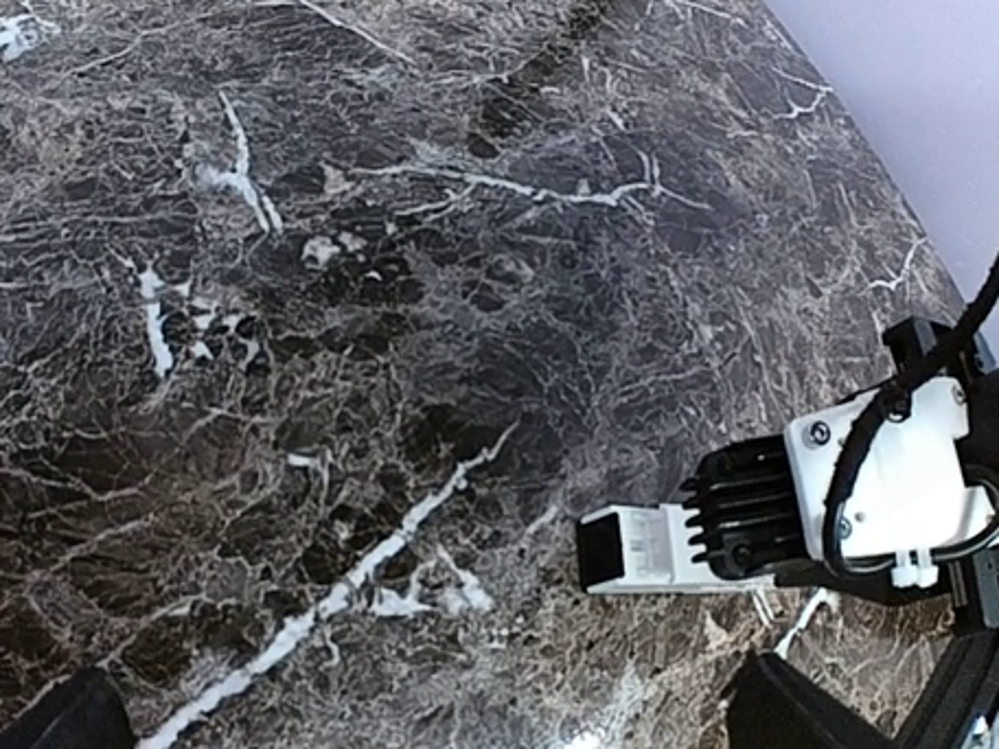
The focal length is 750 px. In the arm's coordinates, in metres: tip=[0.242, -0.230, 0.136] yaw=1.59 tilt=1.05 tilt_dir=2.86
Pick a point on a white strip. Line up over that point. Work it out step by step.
White strip: pixel (299, 627)
Spot straight below the gripper: (230, 717)
Error right in the picture ~ 0.020 m
Error up in the picture ~ 0.029 m
Picture right, in the arm's axes = (cos(yaw), sin(yaw)) = (cos(1.59), sin(1.59)) = (-0.019, 1.000)
Picture up, in the arm's axes = (-sin(yaw), cos(yaw)) = (-1.000, -0.019)
Move = error right * picture right + error up * picture up = 0.020 * (-0.019, 1.000) + 0.029 * (-1.000, -0.019) = (-0.029, 0.019) m
New position = tip + move = (0.242, -0.230) + (-0.029, 0.019) = (0.213, -0.211) m
Distance to move = sqrt((-0.029)**2 + 0.019**2) = 0.035 m
Lined up before the move (within 0.02 m)? 0.035 >= 0.02, so no
